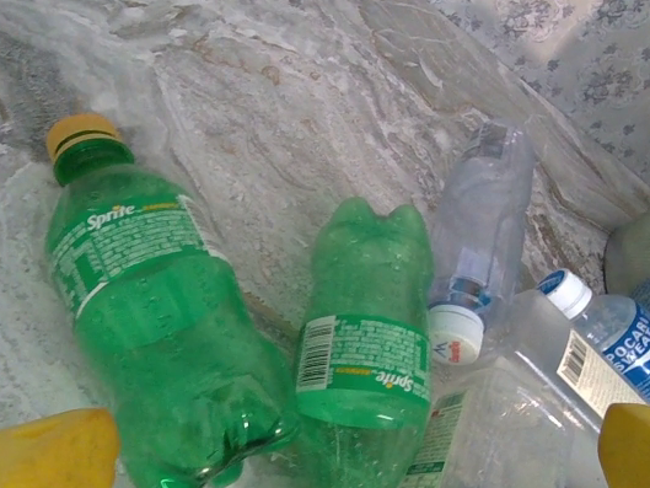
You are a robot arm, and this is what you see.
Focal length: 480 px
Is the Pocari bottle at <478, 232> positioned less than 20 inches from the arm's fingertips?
yep
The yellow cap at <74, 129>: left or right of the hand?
left
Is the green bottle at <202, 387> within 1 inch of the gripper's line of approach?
nope
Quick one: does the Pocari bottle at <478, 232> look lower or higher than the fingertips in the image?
higher
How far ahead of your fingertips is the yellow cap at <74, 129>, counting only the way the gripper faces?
approx. 5.3 inches
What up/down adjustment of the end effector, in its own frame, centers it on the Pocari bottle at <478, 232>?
down: 1.4 inches
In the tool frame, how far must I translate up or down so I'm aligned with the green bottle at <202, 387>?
down: 1.2 inches
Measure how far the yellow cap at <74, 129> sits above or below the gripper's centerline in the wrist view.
up: 1.2 inches
